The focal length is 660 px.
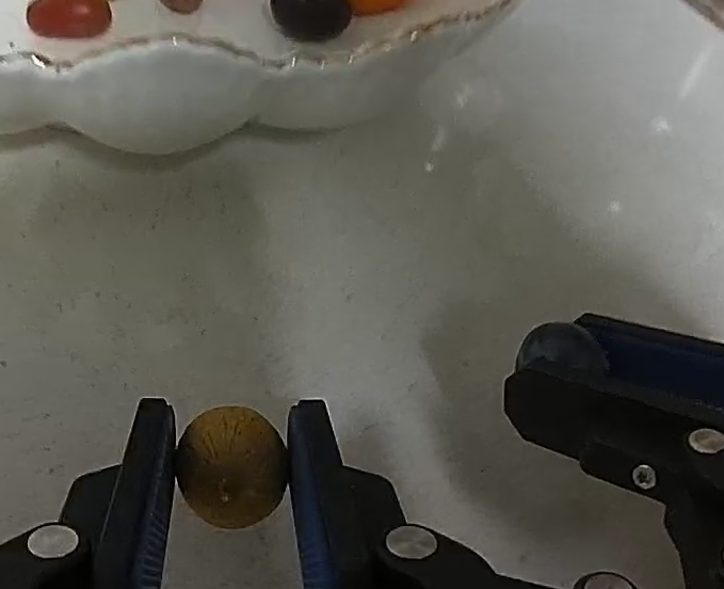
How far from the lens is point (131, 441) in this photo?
10.2 centimetres

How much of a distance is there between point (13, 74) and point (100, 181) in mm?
65

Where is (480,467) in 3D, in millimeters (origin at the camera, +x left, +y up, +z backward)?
(-31, -44, -164)

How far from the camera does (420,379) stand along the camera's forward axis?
0.568 ft

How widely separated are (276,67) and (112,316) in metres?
0.075

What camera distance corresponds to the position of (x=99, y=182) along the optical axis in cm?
17.9

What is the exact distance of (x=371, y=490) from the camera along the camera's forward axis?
0.099 meters

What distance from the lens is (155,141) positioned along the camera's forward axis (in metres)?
0.155

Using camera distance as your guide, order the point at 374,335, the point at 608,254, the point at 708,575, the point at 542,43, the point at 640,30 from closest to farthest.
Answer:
the point at 708,575 → the point at 374,335 → the point at 608,254 → the point at 542,43 → the point at 640,30

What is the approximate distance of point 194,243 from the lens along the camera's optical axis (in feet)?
0.580

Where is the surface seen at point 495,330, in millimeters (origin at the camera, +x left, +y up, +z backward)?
(-39, -11, -189)

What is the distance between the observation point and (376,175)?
211mm

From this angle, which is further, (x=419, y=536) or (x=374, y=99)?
(x=374, y=99)

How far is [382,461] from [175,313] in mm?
64

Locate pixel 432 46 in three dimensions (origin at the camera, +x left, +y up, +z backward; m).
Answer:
(-0.019, 0.060, -0.152)

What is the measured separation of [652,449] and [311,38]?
179mm

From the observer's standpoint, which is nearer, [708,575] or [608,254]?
[708,575]

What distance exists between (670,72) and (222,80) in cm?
29.5

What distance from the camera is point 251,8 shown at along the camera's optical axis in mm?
233

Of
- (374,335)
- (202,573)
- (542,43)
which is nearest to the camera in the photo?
(202,573)

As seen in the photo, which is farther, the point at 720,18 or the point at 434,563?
the point at 720,18

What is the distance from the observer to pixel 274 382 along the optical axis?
16.1cm

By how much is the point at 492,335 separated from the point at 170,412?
10.4cm
